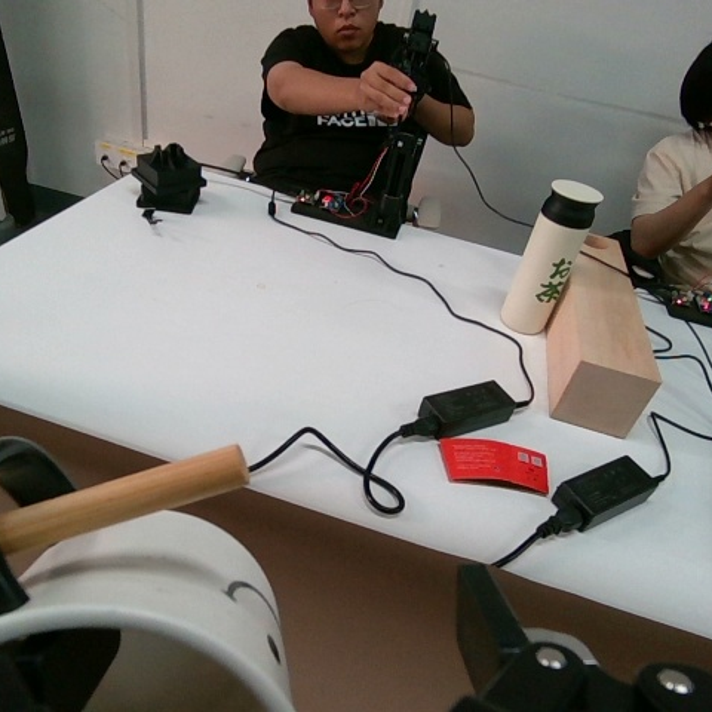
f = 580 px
Compared with the jaws, the wooden peg at (120, 496) is further to the left in the image.
From the cup at (152, 592), the spot where the wooden peg at (120, 496) is lies, in the camera's frame, 7 mm to the left, 21 mm up and 1 mm forward.
